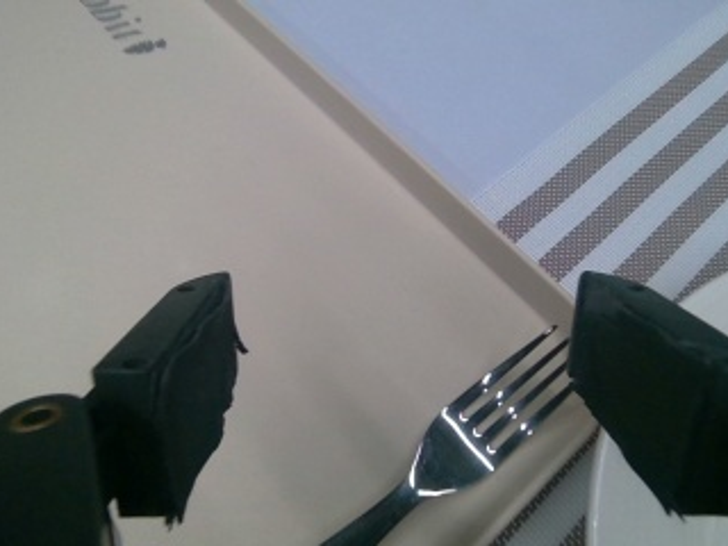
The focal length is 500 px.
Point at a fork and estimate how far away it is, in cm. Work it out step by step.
Pixel: (478, 431)
Edge pixels: (431, 427), (479, 478)
Size in the image = sqrt((479 - 431)**2 + (478 - 427)**2) = 70 px
Physical size ~ 2.2 cm
Distance from the camera = focal length * physical size / size in the image = 500 * 2.2 / 70 = 15.7 cm
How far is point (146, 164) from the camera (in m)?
0.214
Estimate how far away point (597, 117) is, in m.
0.236
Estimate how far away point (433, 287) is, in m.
0.192
